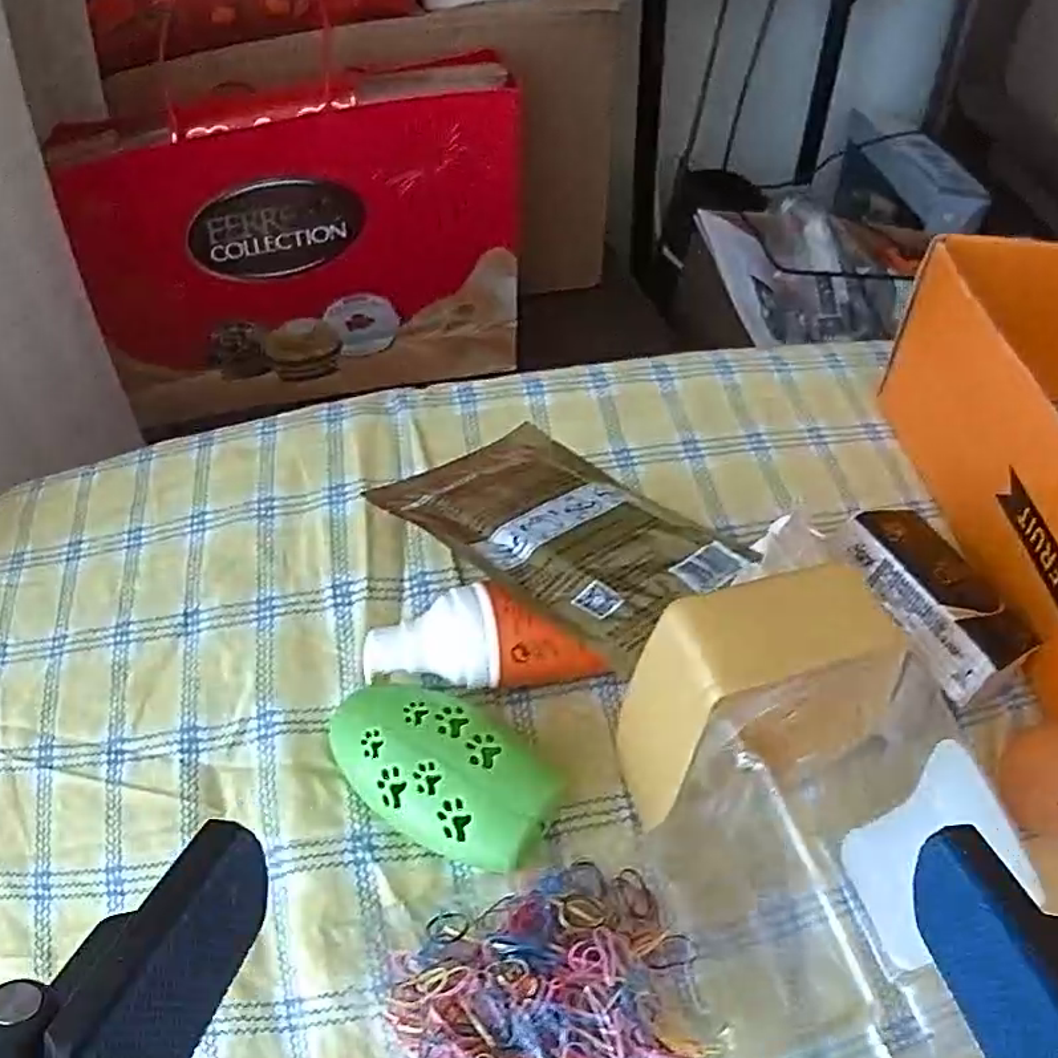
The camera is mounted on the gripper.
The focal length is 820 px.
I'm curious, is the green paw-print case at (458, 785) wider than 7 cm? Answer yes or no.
no
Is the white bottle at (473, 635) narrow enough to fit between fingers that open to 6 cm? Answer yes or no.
yes
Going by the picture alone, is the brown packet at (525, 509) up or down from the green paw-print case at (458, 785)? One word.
up
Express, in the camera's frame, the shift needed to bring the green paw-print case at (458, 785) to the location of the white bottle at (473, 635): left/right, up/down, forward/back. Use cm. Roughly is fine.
right 0 cm, up 4 cm and forward 2 cm
